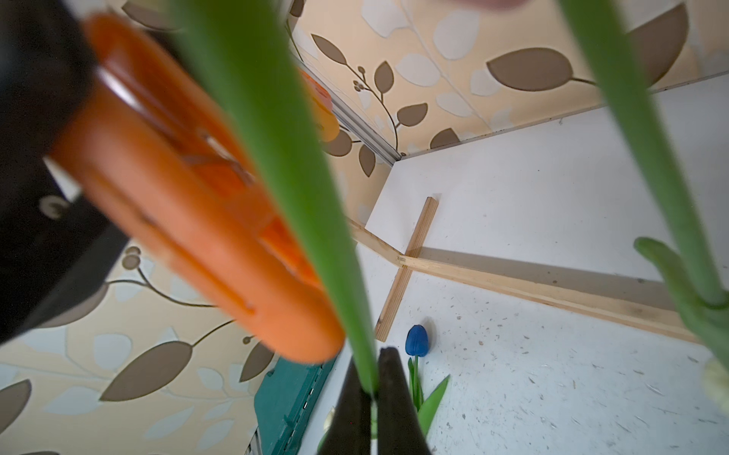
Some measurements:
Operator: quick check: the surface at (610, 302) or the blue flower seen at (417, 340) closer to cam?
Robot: the surface at (610, 302)
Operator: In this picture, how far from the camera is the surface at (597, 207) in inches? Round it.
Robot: 12 in
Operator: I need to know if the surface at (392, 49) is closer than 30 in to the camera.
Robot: yes
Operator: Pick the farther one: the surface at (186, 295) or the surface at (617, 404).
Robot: the surface at (186, 295)
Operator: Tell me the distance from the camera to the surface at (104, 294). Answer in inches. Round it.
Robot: 19 in
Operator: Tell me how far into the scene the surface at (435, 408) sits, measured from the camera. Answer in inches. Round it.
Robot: 13 in
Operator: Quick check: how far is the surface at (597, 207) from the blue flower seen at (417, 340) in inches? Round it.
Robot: 11 in
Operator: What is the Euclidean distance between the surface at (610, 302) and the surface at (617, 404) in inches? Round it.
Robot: 3 in
